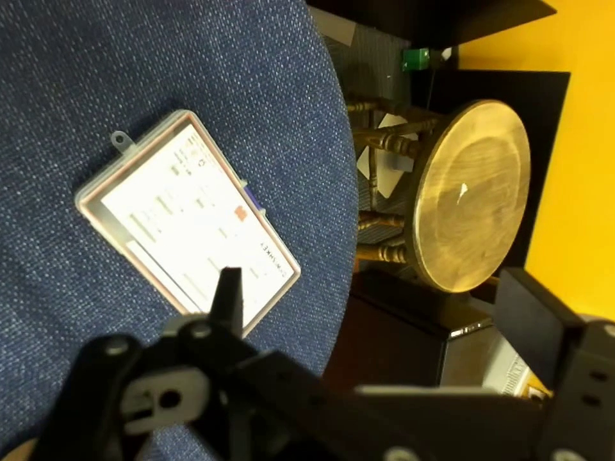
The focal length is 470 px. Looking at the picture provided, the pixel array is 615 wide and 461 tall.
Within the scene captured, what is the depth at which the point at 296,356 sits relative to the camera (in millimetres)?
443

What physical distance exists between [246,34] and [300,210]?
14.6cm

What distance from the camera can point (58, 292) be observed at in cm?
29.2

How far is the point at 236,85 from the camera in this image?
0.34m

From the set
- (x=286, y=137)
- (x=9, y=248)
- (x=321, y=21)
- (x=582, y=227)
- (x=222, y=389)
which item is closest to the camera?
(x=222, y=389)

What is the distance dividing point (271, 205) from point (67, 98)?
0.17 m

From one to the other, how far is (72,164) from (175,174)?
62mm

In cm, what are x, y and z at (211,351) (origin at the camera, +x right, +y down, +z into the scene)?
(-2.2, 2.8, 10.6)

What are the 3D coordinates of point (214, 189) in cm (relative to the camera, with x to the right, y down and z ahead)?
(-6.4, -2.8, 32.1)

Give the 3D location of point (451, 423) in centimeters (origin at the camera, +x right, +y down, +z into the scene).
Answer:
(2.7, 3.6, 8.9)

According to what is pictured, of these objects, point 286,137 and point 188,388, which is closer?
point 188,388

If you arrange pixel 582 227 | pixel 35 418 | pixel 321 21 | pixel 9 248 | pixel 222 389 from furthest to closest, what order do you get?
pixel 582 227, pixel 321 21, pixel 35 418, pixel 9 248, pixel 222 389

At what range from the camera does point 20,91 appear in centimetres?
25.5

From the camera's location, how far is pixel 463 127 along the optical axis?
79.9cm

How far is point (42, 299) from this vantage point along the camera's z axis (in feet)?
0.94

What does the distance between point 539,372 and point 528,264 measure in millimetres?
1396

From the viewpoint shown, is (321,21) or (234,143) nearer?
(234,143)

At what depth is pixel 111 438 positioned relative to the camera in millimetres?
81

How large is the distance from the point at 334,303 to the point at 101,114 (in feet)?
0.90

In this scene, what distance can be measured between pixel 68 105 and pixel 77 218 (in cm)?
6.8

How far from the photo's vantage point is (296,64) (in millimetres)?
368

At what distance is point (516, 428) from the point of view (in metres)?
0.09

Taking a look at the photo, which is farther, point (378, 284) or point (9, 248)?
point (378, 284)
